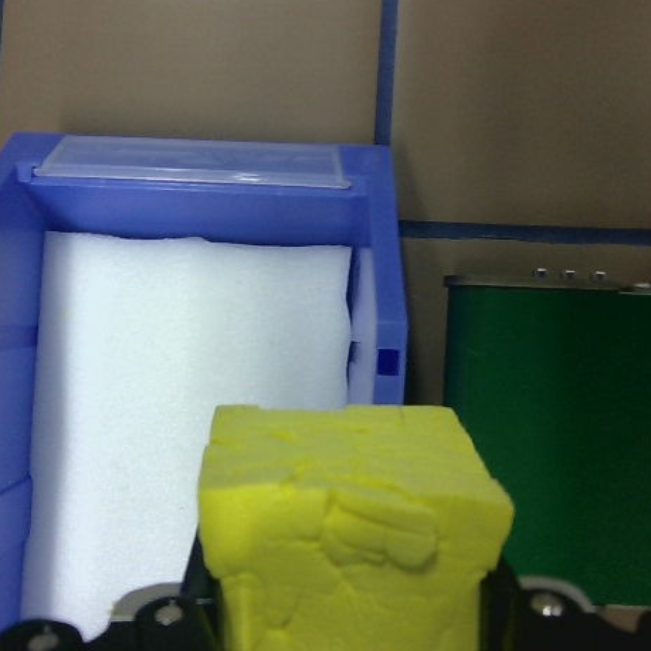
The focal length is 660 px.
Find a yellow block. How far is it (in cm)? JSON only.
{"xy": [355, 524], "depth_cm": 11.8}
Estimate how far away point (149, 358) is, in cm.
35.9
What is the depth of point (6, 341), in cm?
32.9
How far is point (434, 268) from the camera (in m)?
0.39
